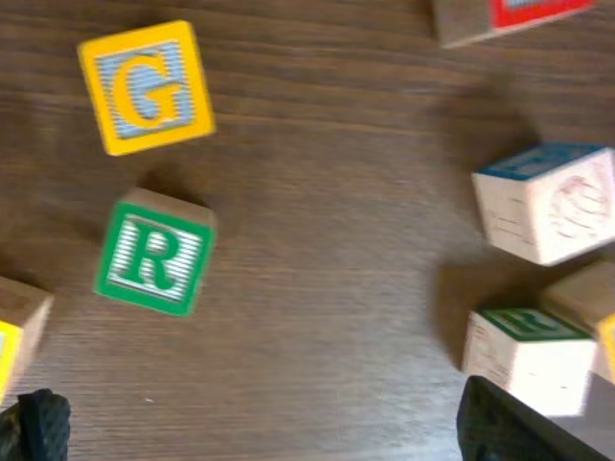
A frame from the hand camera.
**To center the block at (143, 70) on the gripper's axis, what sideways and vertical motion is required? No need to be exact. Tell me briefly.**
It needs 0.03 m to the left and 0.06 m up.

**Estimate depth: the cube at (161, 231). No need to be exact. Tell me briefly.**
0.13 m.

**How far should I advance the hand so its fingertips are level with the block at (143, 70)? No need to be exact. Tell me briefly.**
About 0.06 m.

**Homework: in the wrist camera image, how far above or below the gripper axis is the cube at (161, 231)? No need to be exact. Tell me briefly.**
It's 0.02 m up.

